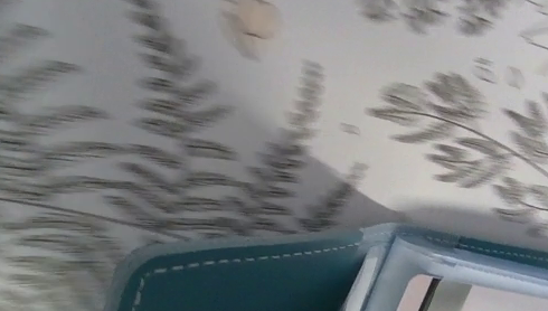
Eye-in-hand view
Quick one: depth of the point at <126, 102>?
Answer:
Approximately 10.1 cm.
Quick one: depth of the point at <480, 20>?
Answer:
Approximately 11.7 cm.
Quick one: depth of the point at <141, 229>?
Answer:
Approximately 10.9 cm.
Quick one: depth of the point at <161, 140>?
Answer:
Approximately 10.5 cm.
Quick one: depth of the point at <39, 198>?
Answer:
Approximately 10.2 cm.
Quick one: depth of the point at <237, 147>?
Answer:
Approximately 11.0 cm.
